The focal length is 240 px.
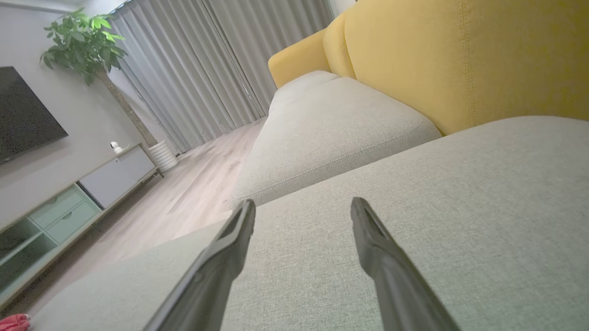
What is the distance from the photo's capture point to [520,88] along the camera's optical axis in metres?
0.425

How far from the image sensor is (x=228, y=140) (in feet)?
10.556

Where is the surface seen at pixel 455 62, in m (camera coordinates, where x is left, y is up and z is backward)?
(-0.308, 0.197, -0.459)

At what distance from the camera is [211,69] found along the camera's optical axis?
11.472 ft

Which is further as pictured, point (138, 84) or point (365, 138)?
point (138, 84)

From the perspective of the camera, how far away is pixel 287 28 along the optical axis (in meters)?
3.268

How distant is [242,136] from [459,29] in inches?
110.98

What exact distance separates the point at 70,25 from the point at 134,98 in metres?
1.055

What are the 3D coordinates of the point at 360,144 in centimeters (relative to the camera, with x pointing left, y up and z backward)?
(-15.1, 4.9, -55.4)

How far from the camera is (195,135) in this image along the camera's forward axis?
12.725ft

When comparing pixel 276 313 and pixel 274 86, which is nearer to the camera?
pixel 276 313

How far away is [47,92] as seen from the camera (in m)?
2.285

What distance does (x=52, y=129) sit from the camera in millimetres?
2141

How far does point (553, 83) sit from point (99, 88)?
382.1 cm

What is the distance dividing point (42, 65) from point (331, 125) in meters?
3.197

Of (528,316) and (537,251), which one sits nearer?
(528,316)

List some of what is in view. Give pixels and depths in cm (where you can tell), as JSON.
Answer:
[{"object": "plant", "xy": [86, 42], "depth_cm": 258.9}, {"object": "TV cabinet", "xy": [62, 210], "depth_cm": 176.2}, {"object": "garment", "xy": [9, 326]}]

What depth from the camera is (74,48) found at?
2.561m
